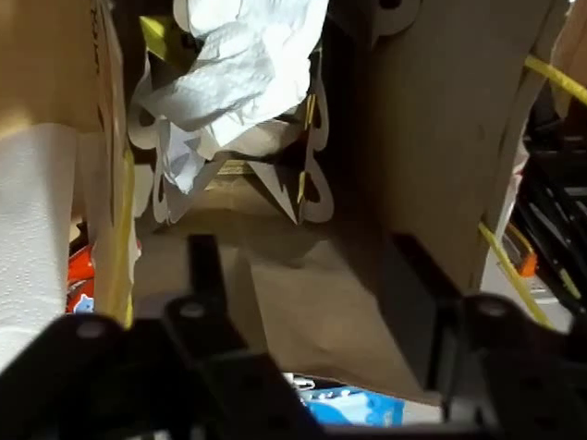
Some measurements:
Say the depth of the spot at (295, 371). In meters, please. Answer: ~0.34 m.
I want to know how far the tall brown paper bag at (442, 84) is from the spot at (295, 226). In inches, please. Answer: ~6 in.
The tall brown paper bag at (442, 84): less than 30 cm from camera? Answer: No.
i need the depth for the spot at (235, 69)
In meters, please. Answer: ~0.39 m.
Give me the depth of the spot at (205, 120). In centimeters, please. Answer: ~39 cm.
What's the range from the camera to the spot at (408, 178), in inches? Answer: ~16 in.
